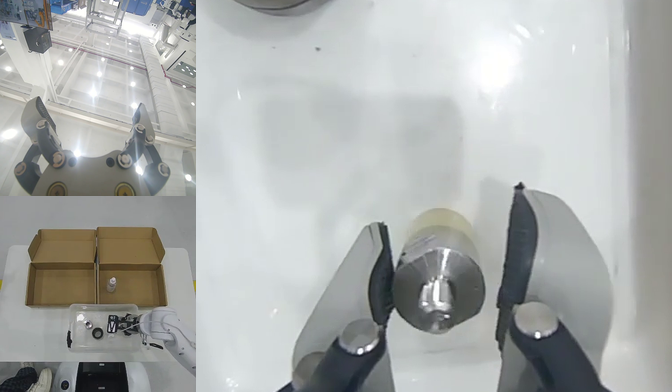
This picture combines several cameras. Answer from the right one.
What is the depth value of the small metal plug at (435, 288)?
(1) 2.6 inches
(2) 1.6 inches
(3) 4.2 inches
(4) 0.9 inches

3

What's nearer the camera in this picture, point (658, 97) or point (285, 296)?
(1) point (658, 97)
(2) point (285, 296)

1

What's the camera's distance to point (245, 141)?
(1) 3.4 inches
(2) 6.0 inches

2

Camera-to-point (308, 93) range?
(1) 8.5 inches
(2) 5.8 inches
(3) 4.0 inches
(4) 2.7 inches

2

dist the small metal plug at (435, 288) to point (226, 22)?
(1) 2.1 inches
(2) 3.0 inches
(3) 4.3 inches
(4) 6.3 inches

3

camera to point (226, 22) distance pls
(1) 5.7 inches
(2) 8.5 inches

1

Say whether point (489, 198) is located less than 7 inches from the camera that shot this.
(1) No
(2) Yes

2

